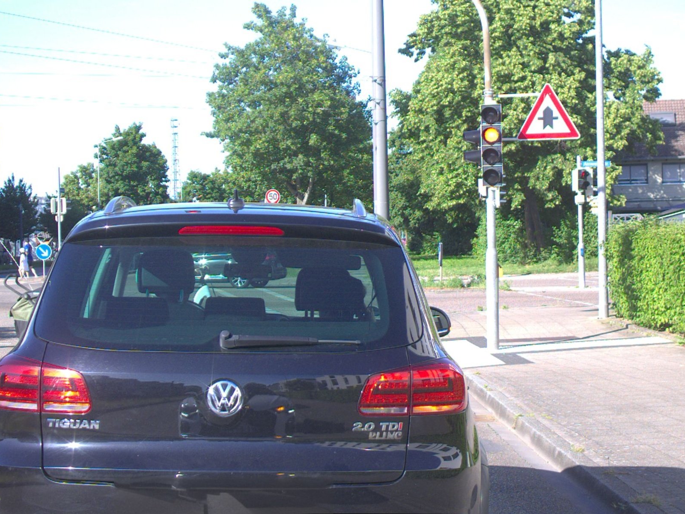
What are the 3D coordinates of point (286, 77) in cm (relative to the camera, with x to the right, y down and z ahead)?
(-255, -816, 6707)

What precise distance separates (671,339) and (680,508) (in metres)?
12.3

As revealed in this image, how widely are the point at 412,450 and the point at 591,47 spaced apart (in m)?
47.5

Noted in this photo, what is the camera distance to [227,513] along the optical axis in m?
4.59

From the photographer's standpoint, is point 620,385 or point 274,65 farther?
point 274,65

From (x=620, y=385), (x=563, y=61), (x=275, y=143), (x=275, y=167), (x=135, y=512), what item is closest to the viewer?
(x=135, y=512)

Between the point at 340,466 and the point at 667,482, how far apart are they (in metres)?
4.63

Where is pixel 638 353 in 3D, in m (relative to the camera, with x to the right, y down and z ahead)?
(3.71, 1.19, 18.40)

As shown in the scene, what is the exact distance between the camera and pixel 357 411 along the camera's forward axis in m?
4.73

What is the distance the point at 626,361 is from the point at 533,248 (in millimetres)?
39073

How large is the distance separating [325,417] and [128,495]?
67cm

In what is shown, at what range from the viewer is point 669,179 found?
2798 inches

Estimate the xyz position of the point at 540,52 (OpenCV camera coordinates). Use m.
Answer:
(6.71, -6.87, 49.67)

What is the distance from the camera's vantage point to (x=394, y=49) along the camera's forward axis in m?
51.6

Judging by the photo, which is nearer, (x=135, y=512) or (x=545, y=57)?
(x=135, y=512)

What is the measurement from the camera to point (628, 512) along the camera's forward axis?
802cm

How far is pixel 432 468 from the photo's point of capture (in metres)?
4.74

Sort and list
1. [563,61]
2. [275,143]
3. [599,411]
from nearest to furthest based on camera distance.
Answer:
[599,411], [563,61], [275,143]

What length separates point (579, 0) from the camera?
164 ft

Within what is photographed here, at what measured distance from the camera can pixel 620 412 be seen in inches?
481

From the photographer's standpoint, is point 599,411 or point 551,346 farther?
point 551,346

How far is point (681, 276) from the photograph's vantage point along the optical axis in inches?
769

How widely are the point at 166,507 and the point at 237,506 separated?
26 cm
